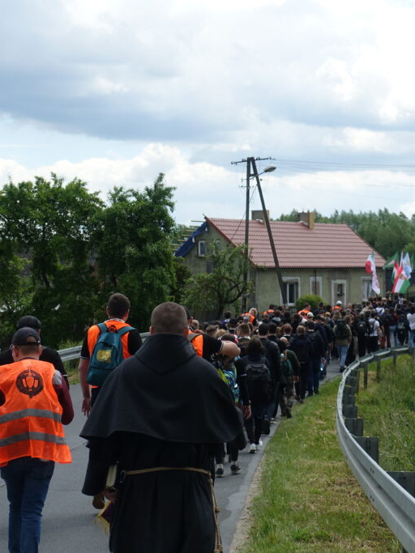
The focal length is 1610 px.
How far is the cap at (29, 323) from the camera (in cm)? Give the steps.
Edges: (16, 324), (41, 326)
Actual span ≈ 18.2 cm
Apparent span = √((41 - 16)² + (326 - 324)²) = 25 px
Depth = focal length × actual span / apparent span = 1610 × 18.2 / 25 = 1172.1 cm
